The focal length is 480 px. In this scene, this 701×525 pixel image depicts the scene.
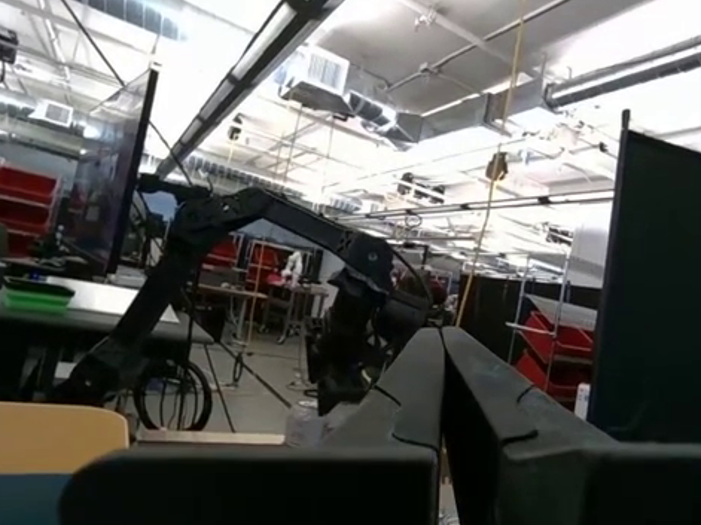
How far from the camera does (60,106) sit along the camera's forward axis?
15.244 feet

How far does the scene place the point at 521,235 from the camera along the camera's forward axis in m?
5.310

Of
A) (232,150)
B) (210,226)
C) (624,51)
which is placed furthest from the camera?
(232,150)

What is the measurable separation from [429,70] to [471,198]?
1.908 meters

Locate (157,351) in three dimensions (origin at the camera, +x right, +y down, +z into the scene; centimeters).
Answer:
(-44.0, 20.5, 113.5)

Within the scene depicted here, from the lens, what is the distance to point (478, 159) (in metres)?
4.696

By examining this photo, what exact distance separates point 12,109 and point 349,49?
3.168 metres

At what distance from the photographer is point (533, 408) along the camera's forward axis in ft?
0.215

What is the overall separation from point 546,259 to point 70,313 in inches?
193.03

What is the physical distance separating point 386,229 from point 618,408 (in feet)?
13.799

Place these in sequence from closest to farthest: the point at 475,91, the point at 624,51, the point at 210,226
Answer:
1. the point at 210,226
2. the point at 624,51
3. the point at 475,91

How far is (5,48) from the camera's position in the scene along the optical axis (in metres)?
3.979

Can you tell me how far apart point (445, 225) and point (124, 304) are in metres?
4.529

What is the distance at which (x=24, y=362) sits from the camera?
98.1 cm

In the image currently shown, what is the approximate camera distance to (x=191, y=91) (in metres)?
4.176

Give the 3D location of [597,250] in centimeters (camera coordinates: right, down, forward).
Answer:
(237.9, -11.5, 445.1)

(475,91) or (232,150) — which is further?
(232,150)

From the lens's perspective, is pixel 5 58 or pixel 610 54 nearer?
pixel 610 54

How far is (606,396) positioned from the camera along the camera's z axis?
1.258 meters

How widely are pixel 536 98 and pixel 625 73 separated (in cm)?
71.3

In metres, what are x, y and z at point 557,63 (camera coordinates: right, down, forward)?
(1.418, -1.366, 3.197)

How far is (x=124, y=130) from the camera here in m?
1.106

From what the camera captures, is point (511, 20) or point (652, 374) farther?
point (511, 20)
